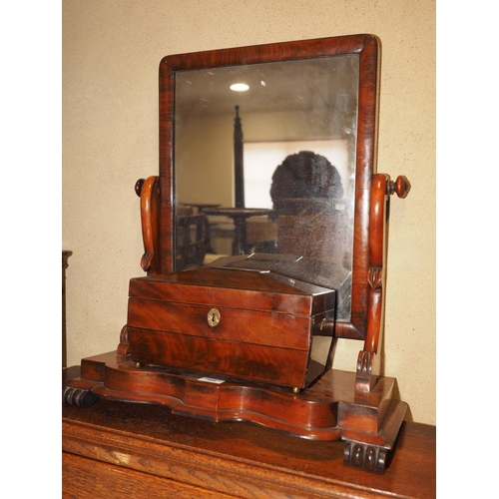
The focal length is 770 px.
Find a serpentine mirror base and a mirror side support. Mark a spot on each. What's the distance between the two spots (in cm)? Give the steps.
Serpentine mirror base: pixel (254, 402), depth ≈ 120.5 cm
Mirror side support: pixel (377, 277), depth ≈ 128.1 cm
Gap in the image plane ≈ 28.0 cm
Depth gap = 128.1 − 120.5 = 7.6 cm
Distance = √(gap in the image plane² + depth gap²) = √(28.0² + 7.6²) = 29.0 cm
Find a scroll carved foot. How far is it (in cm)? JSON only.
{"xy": [365, 456], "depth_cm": 111.1}
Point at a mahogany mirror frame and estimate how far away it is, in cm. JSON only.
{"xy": [362, 145], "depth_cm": 133.2}
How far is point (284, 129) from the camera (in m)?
1.40
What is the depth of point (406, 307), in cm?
139.3
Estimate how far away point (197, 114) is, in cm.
147.3
